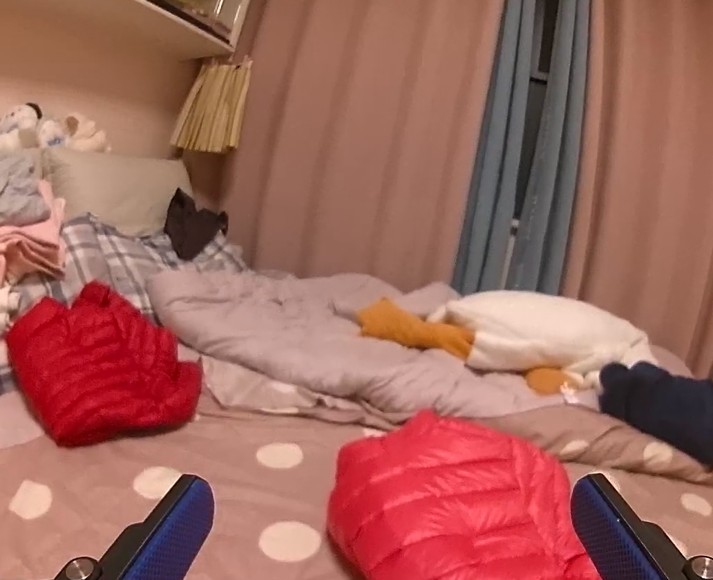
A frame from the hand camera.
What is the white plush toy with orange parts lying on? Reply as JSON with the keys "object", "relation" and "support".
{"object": "white plush toy with orange parts", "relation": "on", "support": "bed"}
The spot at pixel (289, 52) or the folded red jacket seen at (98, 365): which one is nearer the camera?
the folded red jacket seen at (98, 365)
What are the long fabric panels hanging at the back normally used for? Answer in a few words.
Covering a window
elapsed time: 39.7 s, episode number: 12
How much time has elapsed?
The elapsed time is 39.7 s.
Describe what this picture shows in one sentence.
A bed with polka-dot bedding holds two red quilted items, a rumpled quilt, a pillow and a white and orange plush toy, with pink and blue curtains behind and two blue gripper fingers in front.
